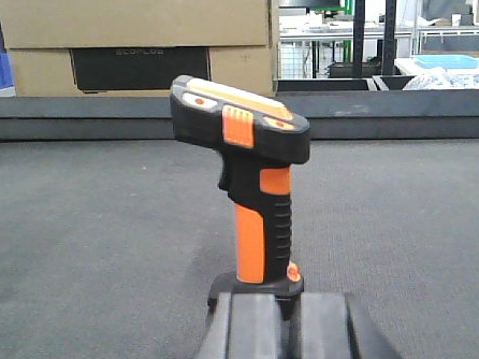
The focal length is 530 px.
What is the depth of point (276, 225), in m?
0.403
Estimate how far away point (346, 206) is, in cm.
64.7
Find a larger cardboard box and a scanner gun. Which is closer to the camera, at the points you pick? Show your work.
Larger cardboard box: at (138, 28), depth ~ 94.8 cm
Scanner gun: at (249, 189), depth ~ 39.3 cm
Comparison: 39.3 < 94.8
Closer to the camera: scanner gun
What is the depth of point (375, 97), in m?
0.940
